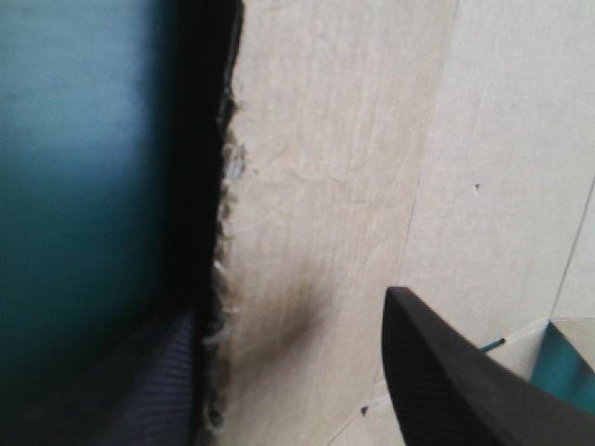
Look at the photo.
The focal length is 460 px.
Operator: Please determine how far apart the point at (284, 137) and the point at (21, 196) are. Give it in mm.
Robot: 55
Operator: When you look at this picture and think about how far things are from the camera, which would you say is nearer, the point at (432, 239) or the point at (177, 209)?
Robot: point at (177, 209)
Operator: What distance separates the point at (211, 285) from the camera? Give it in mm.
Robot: 105
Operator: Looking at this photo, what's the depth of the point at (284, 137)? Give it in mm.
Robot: 108
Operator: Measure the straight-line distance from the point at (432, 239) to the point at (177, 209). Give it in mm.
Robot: 112
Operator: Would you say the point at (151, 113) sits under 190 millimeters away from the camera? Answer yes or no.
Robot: yes
